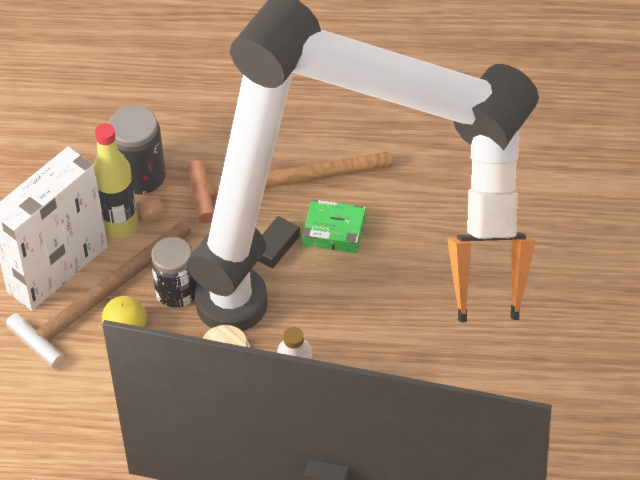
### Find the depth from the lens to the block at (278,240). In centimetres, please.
387

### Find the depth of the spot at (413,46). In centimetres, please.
414

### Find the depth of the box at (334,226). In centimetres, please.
388

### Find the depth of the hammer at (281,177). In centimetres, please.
395

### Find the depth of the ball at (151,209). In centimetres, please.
390

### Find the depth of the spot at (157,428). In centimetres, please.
336

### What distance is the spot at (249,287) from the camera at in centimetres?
378

